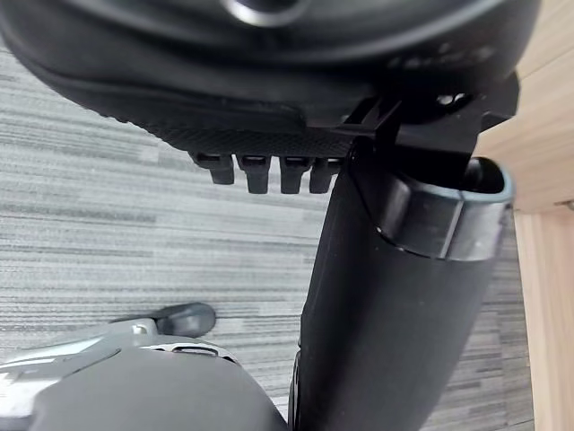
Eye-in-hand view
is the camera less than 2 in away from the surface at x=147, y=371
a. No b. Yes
a. No
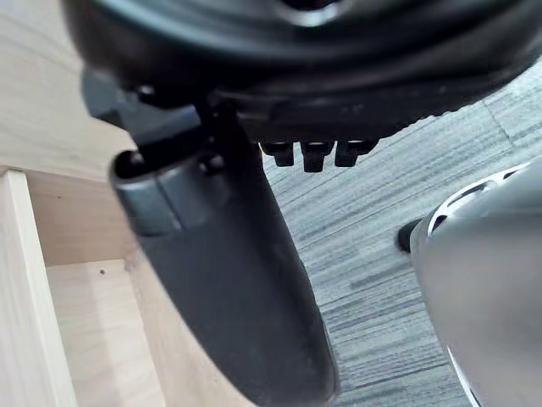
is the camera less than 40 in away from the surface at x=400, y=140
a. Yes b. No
a. Yes
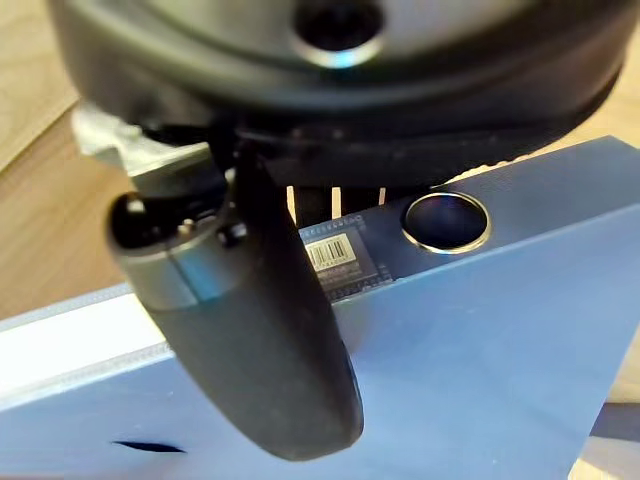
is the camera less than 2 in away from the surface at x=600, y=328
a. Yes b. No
b. No
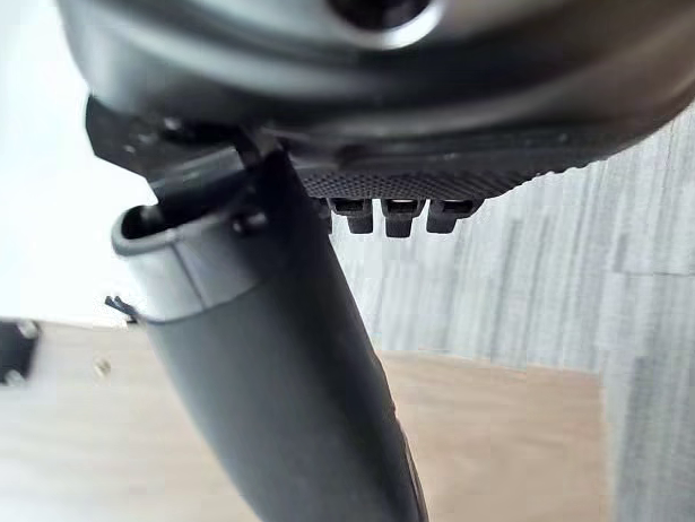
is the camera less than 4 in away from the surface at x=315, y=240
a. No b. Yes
b. Yes
